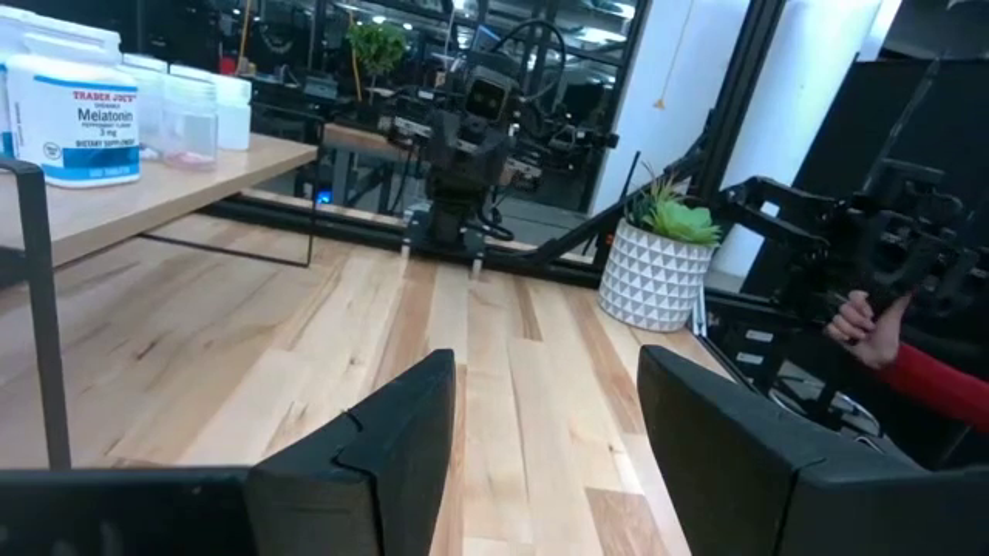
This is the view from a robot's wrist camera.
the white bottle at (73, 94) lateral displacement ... Left 230 mm.
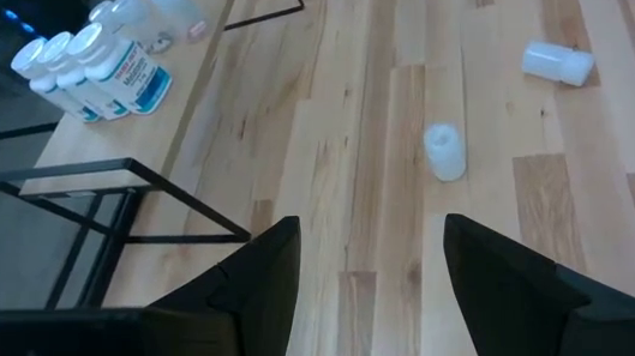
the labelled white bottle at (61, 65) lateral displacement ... Left 263 mm.
